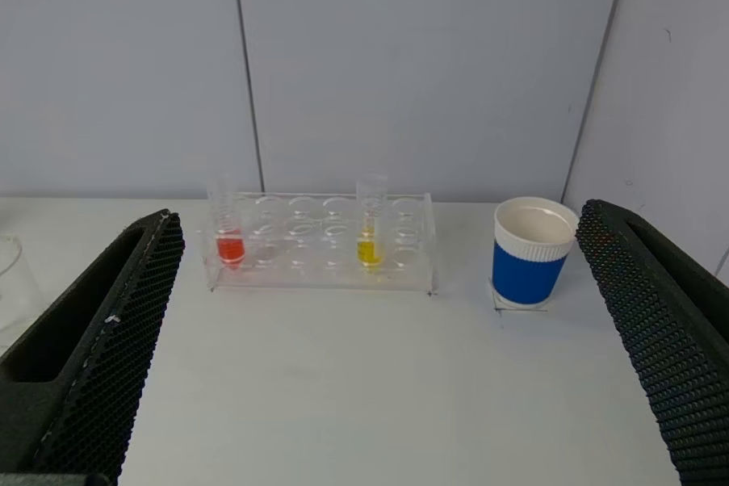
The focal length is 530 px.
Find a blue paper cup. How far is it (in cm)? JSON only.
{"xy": [534, 223], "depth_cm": 50.6}
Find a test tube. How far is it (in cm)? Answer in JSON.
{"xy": [223, 194], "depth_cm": 57.4}
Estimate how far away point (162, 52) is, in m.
0.598
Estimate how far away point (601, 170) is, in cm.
58.8
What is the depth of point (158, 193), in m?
0.715
